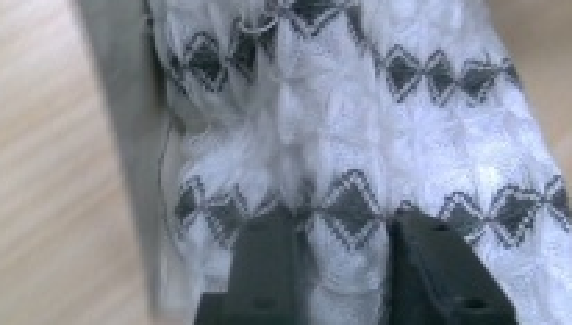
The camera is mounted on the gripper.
the cloth at (348, 70) / the surface at (329, 184) distance:
19mm
the cloth at (348, 70) distance from viewpoint:
98mm
est. distance the surface at (354, 318) to the surface at (109, 218):
65mm
shallower of the surface at (109, 218) and the surface at (476, 209):
the surface at (476, 209)
which farther the surface at (37, 226) or the surface at (329, 184):
the surface at (37, 226)
distance from camera to the surface at (354, 318):
88mm
